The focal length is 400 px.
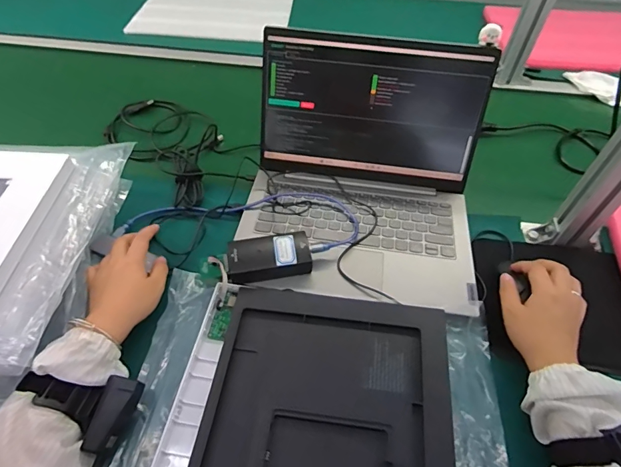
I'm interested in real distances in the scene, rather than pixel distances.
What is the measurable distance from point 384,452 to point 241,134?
2.223 ft

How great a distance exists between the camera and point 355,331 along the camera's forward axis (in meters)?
0.460

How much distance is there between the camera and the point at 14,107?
3.180 feet

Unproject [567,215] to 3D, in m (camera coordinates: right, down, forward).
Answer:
(0.351, -0.025, 0.549)

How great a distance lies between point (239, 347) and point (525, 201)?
0.524m

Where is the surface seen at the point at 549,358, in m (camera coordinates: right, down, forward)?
(0.256, 0.134, 0.432)

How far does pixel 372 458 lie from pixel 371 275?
216 millimetres

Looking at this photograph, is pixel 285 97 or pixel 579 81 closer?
pixel 285 97

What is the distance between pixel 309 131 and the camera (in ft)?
2.028

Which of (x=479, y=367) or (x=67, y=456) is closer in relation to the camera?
(x=67, y=456)

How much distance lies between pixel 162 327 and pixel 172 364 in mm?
50

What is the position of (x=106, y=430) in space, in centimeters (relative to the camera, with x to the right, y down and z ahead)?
(-19.6, 18.9, 38.5)

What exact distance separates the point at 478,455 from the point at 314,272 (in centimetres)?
26.6

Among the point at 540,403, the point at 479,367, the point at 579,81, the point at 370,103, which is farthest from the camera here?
the point at 579,81

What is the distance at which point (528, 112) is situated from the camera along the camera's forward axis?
0.886 metres

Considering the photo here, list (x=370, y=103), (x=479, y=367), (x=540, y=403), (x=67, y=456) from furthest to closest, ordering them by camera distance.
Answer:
1. (x=370, y=103)
2. (x=479, y=367)
3. (x=540, y=403)
4. (x=67, y=456)

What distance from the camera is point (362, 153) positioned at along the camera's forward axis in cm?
62.5

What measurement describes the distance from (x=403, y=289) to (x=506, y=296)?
0.119 m

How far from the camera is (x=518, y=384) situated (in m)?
0.438

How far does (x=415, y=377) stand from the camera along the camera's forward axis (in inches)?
16.71

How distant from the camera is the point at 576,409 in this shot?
37.0 cm

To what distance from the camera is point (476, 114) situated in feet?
1.887

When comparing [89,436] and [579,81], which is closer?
[89,436]
